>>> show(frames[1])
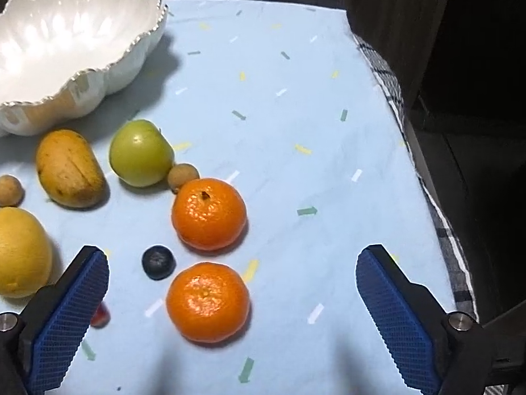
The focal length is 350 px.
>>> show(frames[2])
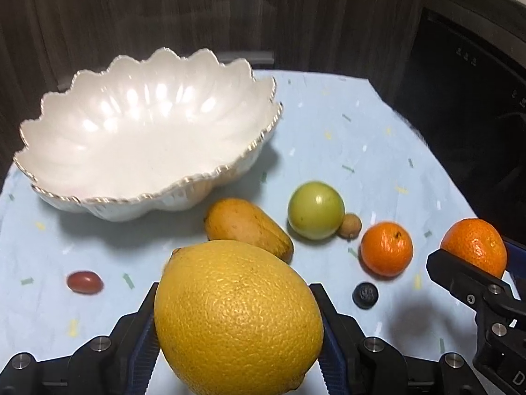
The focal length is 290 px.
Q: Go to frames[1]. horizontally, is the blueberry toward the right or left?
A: Left
